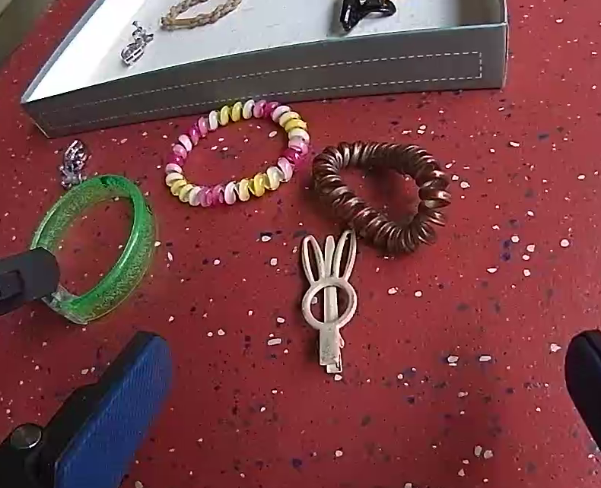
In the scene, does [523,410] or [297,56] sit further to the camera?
[297,56]

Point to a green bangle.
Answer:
[106,247]

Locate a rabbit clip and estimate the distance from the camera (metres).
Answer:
(330, 296), 0.163 metres

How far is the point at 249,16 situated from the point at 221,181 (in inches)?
5.31

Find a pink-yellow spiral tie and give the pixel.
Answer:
[239,152]

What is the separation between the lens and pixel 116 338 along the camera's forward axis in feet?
0.617

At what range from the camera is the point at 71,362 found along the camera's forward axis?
0.189 metres

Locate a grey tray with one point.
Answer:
[303, 76]

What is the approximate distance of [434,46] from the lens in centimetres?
17.7

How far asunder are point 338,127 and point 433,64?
0.052 m

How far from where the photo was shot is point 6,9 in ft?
2.773

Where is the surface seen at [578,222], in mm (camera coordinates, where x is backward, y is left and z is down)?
(-150, -101, -6)

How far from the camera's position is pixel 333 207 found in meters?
0.173

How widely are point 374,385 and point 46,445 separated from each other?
0.104 meters

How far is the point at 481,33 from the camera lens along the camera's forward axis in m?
0.166

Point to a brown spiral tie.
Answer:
(379, 201)

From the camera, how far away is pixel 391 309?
0.519 feet

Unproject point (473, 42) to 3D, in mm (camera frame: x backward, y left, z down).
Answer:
(-171, -70, -83)

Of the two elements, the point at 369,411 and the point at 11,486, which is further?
the point at 369,411

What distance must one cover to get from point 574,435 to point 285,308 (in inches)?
4.29

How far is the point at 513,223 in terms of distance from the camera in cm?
15.9

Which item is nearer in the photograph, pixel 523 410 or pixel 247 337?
pixel 523 410
